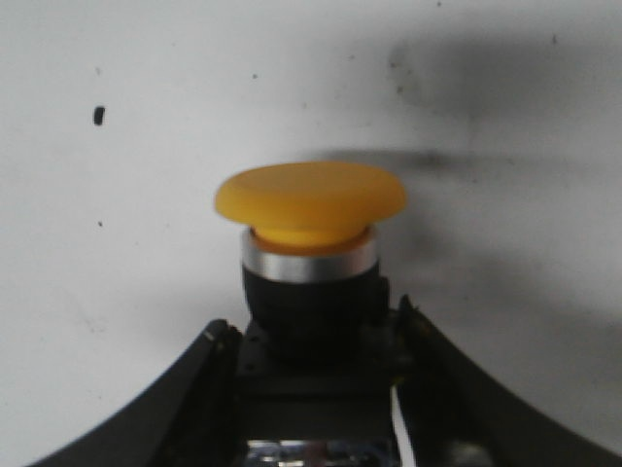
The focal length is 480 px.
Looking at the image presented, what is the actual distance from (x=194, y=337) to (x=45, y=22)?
10.9cm

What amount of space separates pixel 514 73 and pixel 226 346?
9.8 centimetres

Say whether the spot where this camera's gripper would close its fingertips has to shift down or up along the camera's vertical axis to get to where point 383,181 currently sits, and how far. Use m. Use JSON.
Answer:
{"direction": "up", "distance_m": 0.040}

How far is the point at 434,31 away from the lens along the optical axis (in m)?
0.125

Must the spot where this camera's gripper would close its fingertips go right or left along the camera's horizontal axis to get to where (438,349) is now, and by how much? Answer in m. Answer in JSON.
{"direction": "right", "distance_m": 0.022}

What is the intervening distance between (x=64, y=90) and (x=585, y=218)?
0.513 ft

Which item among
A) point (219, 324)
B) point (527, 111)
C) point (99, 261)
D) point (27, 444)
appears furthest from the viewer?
point (27, 444)

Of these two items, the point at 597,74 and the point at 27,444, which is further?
the point at 27,444

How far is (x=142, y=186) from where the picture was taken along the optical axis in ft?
0.501

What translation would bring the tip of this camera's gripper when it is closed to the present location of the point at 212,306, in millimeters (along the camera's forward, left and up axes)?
(42, 35, 4)

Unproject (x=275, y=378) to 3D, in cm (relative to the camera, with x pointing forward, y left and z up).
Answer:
(9.2, 0.6, -3.0)

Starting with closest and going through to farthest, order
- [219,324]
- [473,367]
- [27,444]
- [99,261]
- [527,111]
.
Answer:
[473,367]
[219,324]
[527,111]
[99,261]
[27,444]

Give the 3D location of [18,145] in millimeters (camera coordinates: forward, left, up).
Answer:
(158, 95, 25)

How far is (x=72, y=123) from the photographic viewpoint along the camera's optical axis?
0.501 feet

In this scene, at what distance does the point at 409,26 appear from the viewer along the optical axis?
0.126 meters

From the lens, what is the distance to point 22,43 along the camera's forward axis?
15.0 centimetres

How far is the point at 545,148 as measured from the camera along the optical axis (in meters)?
0.127

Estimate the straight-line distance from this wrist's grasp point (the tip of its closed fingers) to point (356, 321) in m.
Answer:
0.028

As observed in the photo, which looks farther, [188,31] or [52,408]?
[52,408]

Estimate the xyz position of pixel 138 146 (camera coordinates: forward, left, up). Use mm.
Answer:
(150, 53, 24)

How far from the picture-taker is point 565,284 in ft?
0.438

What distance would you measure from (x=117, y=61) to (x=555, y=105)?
12.4cm

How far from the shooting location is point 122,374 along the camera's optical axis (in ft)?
0.564

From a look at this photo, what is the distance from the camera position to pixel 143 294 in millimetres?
162

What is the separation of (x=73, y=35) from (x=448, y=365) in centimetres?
13.9

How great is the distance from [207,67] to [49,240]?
0.270 feet

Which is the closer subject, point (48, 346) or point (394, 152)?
point (394, 152)
